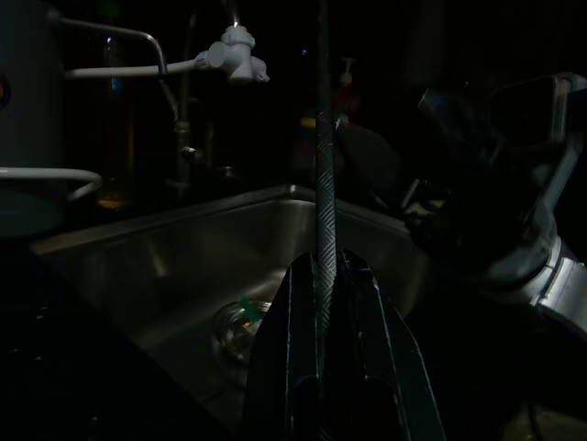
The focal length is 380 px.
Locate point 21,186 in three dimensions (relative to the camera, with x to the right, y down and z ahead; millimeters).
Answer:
(-283, -30, 387)

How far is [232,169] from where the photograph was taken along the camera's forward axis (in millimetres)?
719

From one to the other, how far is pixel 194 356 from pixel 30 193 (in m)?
0.315

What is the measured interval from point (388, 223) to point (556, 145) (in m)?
0.490

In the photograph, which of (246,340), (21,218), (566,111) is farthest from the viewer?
(246,340)

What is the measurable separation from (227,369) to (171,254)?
188 millimetres

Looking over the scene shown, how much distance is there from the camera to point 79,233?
46.3cm

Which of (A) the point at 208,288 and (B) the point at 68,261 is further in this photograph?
(A) the point at 208,288

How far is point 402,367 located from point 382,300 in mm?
16

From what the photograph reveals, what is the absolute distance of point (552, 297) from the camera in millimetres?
239

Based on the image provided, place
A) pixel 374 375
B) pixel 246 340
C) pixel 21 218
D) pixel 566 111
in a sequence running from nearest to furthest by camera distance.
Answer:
pixel 374 375, pixel 566 111, pixel 21 218, pixel 246 340

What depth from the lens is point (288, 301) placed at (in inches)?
3.23

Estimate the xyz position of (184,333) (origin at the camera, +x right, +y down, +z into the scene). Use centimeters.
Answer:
(-17.6, 18.9, 59.6)

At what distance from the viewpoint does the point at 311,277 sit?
3.51 inches

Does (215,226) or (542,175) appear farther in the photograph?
(215,226)

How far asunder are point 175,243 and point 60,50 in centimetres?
28.2

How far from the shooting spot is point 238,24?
0.434m

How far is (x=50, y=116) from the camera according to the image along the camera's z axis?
0.392m

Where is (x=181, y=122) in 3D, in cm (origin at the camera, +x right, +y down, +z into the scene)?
(-18.0, -14.6, 59.3)

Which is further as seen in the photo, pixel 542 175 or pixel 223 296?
pixel 223 296

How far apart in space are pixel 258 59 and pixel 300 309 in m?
0.438

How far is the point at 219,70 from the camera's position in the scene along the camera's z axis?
0.428 m

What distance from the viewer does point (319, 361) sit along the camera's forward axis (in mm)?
70
